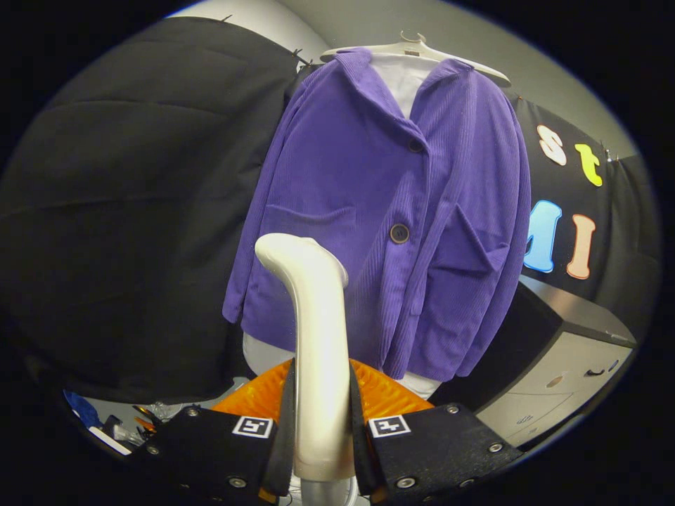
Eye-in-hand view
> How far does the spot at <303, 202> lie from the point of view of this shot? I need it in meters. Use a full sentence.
The spot at <303, 202> appears at a camera distance of 0.289 meters.
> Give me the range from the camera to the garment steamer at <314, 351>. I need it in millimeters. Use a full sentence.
Along the camera's viewing axis, the garment steamer at <314, 351> is 112 millimeters out.
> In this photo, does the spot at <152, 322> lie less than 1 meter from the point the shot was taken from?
yes
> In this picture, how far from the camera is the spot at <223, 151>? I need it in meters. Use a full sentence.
From the viewpoint of this photo, the spot at <223, 151> is 0.697 meters away.
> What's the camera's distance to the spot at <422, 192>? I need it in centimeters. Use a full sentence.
Along the camera's viewing axis, the spot at <422, 192> is 23.0 centimeters out.
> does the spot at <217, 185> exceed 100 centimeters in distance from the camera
no
